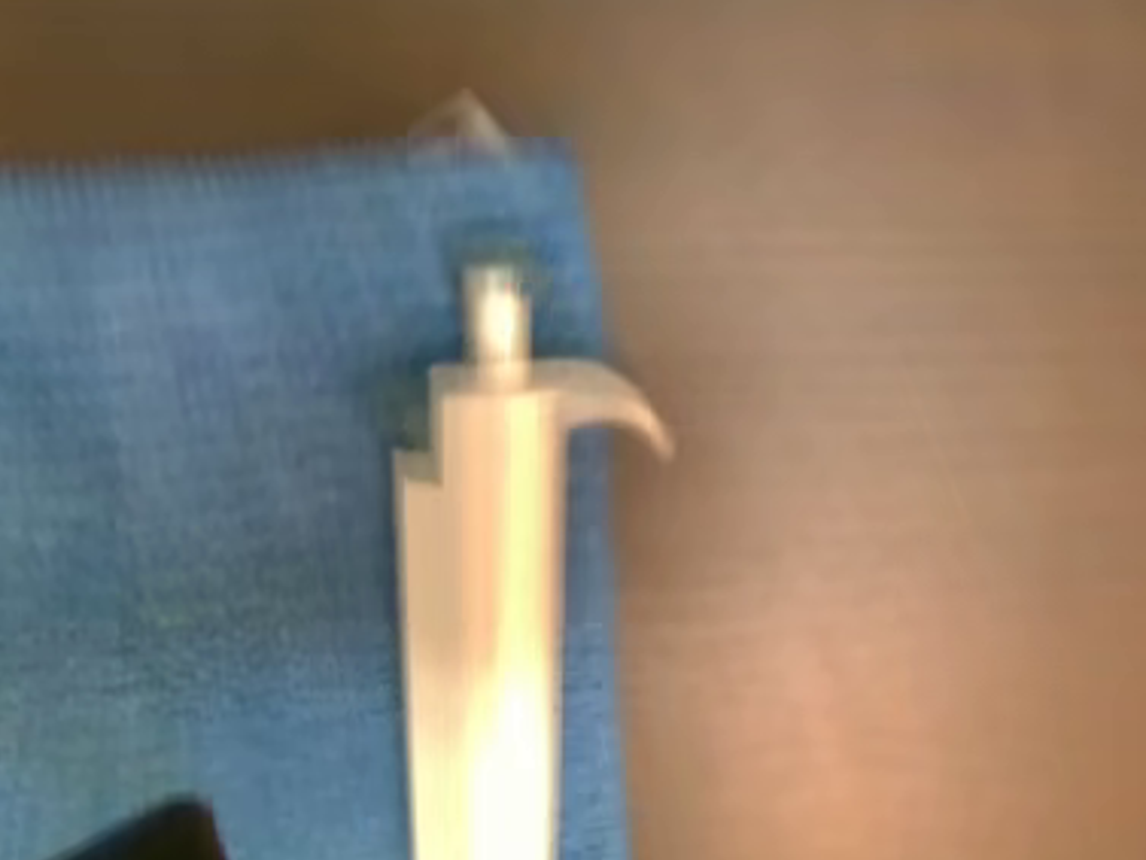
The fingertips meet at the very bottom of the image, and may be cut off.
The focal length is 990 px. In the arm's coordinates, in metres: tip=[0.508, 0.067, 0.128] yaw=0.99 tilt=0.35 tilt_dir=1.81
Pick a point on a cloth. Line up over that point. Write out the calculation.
Cloth: pixel (74, 363)
Going straight down, the gripper lands at: (576, 529)
Error right in the picture ≈ -0.099 m
Error up in the picture ≈ 0.040 m
Picture right, in the arm's axes = (cos(yaw), sin(yaw)) = (cos(0.99), sin(0.99)) = (0.549, 0.836)
Picture up, in the arm's axes = (-sin(yaw), cos(yaw)) = (-0.836, 0.549)
Move = error right × picture right + error up × picture up = -0.099 × (0.549, 0.836) + 0.040 × (-0.836, 0.549) = (-0.088, -0.061) m
Goal = tip + move = (0.508, 0.067) + (-0.088, -0.061) = (0.420, 0.006) m
Distance to move = √((-0.088)² + (-0.061)²) = 0.107 m
Lined up before moving (within 0.02 m)? 0.107 ≥ 0.02, so no
